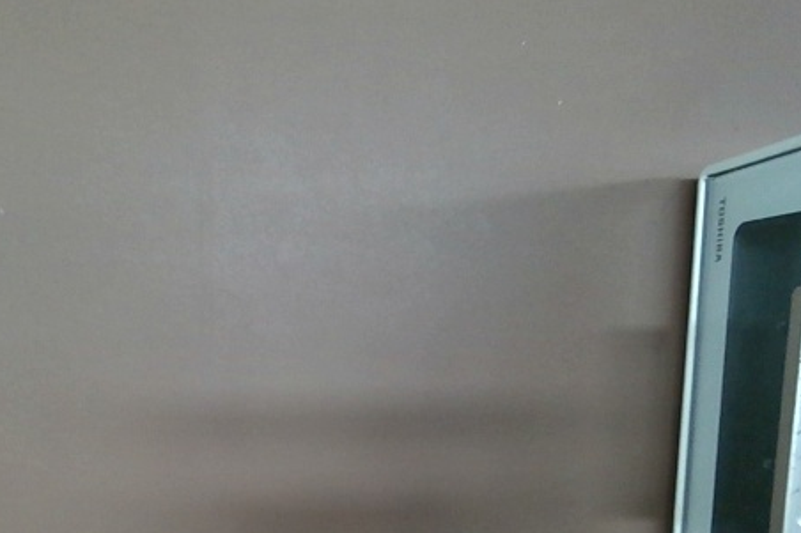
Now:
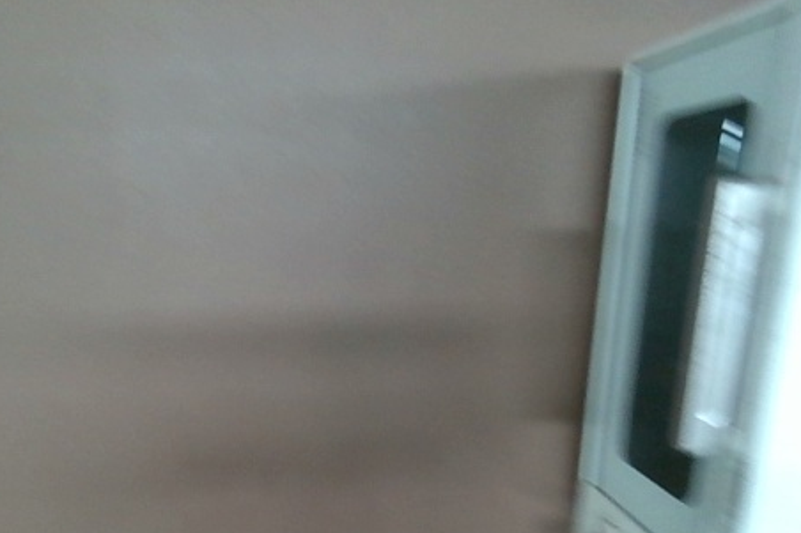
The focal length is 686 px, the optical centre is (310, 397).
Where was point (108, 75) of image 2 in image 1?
[215, 192]
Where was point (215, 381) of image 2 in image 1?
[301, 471]
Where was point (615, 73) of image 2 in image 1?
[692, 184]
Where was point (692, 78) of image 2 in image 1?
[769, 190]
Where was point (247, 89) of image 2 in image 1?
[339, 203]
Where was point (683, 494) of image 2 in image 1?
out of view
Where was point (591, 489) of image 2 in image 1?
out of view
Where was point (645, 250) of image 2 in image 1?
[730, 351]
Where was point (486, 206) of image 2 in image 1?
[566, 307]
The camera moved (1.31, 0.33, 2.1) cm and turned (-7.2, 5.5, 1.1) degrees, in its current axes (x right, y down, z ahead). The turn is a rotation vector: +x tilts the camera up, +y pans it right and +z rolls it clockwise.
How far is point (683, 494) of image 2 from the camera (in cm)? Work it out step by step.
Same point in image 1: out of view, so can't triangulate
Estimated depth ~ 39.3 cm
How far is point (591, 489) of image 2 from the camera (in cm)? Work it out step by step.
Same point in image 1: out of view, so can't triangulate
Estimated depth ~ 50.6 cm
